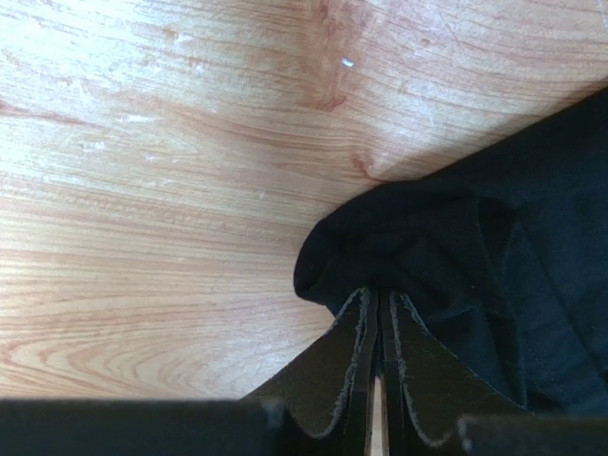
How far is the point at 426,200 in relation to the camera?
5.61 inches

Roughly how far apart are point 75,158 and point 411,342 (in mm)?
83

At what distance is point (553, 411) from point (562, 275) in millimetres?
74

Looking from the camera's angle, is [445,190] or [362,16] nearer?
[362,16]

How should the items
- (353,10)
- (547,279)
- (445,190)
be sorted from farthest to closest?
(547,279) > (445,190) > (353,10)

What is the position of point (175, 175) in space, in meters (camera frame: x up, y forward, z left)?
(0.012, 0.138, 0.029)

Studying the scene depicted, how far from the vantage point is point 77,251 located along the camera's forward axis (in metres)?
0.151

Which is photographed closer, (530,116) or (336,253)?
(530,116)

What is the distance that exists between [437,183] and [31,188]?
0.305 feet

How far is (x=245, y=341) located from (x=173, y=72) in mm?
89

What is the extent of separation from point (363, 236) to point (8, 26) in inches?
3.45

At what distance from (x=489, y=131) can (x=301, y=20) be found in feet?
0.170

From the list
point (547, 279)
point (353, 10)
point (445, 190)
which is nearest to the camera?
point (353, 10)

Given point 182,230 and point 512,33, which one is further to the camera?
point 182,230

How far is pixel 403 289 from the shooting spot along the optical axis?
15.2 cm

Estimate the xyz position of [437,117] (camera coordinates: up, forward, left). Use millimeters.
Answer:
(25, 130, -31)

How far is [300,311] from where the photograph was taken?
173 millimetres

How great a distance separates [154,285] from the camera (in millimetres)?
161

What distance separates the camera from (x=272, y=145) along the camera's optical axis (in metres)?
0.134

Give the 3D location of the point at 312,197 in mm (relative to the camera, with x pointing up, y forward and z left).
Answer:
(7, 144, -2)

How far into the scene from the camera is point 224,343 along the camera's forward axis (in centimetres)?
18.0

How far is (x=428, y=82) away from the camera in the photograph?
0.409ft

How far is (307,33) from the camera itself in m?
0.116
